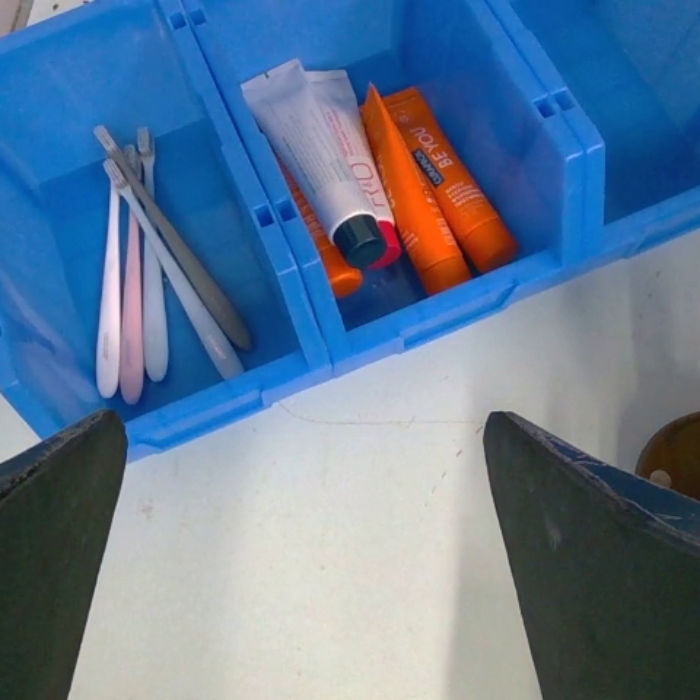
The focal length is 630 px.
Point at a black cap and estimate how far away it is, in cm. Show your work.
Location: (358, 234)
Endpoints: (347, 220), (375, 262)
Apparent size = sqrt((375 - 347)^2 + (262 - 220)^2) = 50 px
Actual size ≈ 2.9 cm
Depth = focal length * actual size / apparent size = 630 * 2.9 / 50 = 36.5 cm
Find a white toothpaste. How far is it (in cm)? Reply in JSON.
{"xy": [280, 98], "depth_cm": 42.2}
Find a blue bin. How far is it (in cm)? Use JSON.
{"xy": [633, 113], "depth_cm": 43.7}
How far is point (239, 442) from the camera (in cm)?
39.1
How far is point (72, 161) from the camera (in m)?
0.446
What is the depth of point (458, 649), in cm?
34.6
